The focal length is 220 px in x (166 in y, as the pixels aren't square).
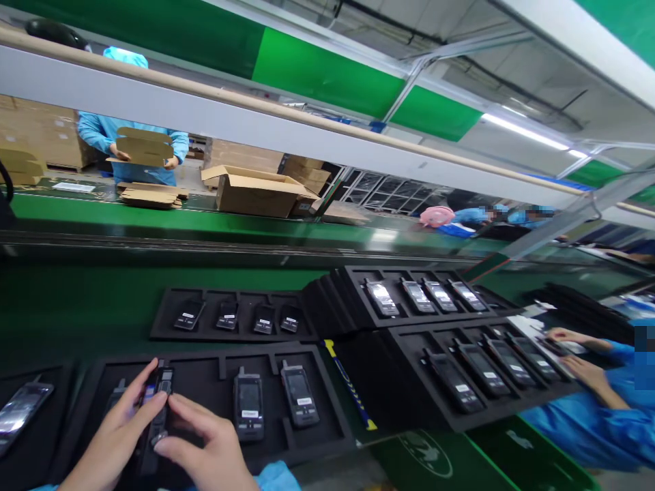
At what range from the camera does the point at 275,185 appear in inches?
46.96

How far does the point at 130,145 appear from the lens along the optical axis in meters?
0.841

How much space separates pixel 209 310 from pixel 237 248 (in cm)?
46.7

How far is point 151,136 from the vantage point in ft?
2.855

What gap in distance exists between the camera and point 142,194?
0.976 m

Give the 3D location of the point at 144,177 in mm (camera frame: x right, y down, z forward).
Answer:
(-1140, -590, 1081)

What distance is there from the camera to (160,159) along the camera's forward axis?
0.974 metres

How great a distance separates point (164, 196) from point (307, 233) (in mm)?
1080

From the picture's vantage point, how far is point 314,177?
12.534 feet

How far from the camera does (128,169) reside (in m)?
1.006

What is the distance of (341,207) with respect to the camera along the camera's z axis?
1820 mm

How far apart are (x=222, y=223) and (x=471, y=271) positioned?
110.8 centimetres

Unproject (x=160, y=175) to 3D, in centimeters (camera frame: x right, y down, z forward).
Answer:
(-110.3, -64.6, 118.9)

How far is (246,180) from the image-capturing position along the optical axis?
3.664ft

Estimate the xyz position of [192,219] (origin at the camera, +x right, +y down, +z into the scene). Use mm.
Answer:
(-769, -205, 1101)
